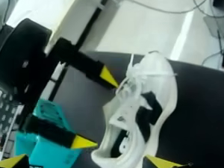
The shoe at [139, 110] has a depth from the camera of 294 millimetres.
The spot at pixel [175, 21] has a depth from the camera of 1518 millimetres.
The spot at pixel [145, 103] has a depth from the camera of 305 millimetres.
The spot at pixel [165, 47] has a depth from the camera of 1497 millimetres.
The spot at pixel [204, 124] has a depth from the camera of 257 millimetres.
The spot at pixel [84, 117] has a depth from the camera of 579 millimetres.
